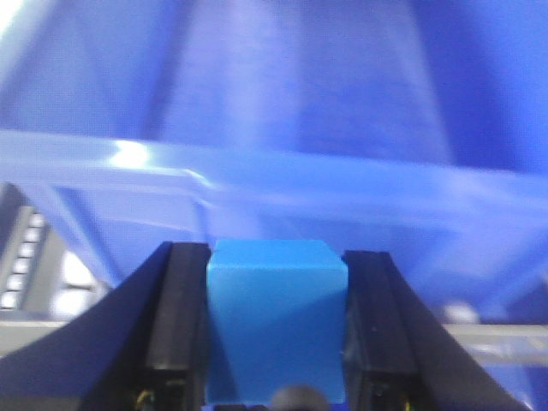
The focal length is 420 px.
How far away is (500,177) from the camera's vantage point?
189 millimetres

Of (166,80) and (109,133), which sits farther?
(166,80)

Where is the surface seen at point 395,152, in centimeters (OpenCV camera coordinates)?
(12.9, -3.2, 41.6)

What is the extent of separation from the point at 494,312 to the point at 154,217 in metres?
0.256

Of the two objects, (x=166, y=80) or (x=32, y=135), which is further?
(x=166, y=80)

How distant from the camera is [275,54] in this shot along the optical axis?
48.9 cm

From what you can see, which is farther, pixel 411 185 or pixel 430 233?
pixel 430 233

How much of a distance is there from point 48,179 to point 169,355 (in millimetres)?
133

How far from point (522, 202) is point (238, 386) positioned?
14.9cm

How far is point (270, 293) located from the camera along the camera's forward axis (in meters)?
0.100

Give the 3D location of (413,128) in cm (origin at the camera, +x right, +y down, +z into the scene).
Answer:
(15.3, -5.9, 43.6)

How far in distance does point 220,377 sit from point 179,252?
3.2 centimetres

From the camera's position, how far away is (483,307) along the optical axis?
0.311 meters

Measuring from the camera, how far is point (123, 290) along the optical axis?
0.090m

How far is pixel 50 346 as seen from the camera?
0.071 meters

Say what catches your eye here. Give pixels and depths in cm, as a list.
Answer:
- blue bin [274,184]: 17.8 cm
- blue block [276,322]: 10.1 cm

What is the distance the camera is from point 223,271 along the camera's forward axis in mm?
98

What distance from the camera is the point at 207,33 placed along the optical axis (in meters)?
0.501
